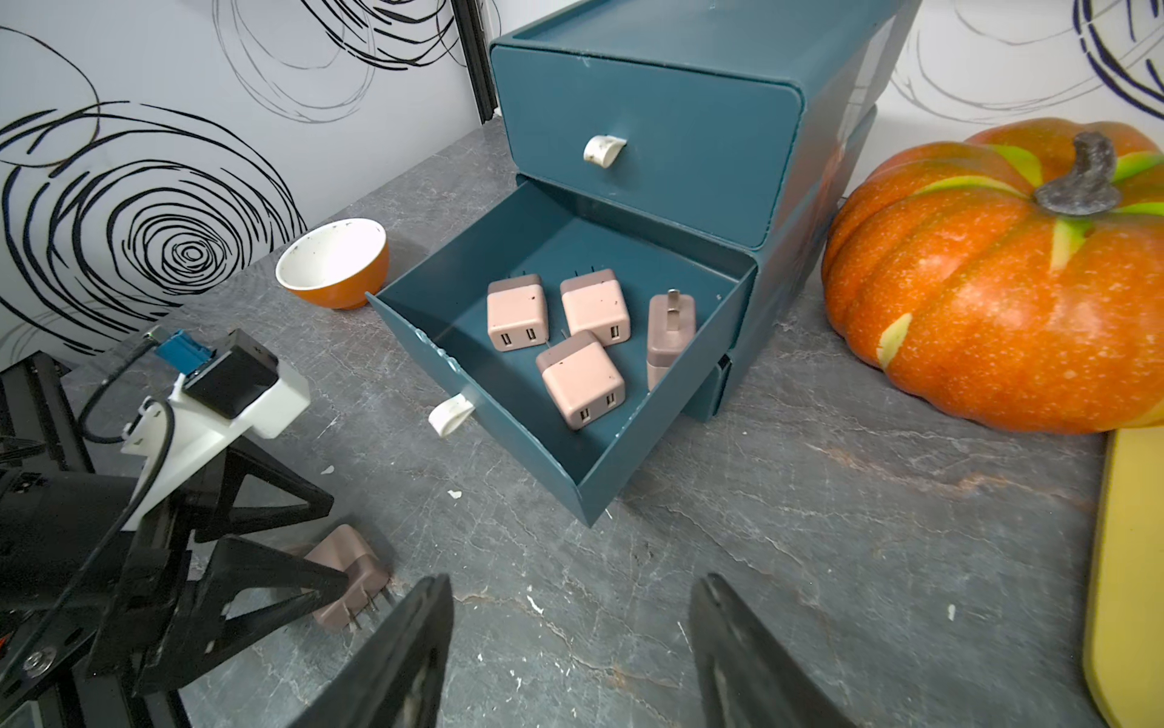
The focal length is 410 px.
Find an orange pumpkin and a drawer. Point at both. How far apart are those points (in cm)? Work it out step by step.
Orange pumpkin: pixel (992, 269), depth ≈ 23.3 cm
Drawer: pixel (705, 127), depth ≈ 18.9 cm
Difference across the image ≈ 18.7 cm
Depth difference = 23.3 − 18.9 = 4.4 cm
Distance = √(difference across the image² + depth difference²) = √(18.7² + 4.4²) = 19.2 cm
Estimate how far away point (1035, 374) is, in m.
0.228
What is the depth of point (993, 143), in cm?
29.1
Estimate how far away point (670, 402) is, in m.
0.214
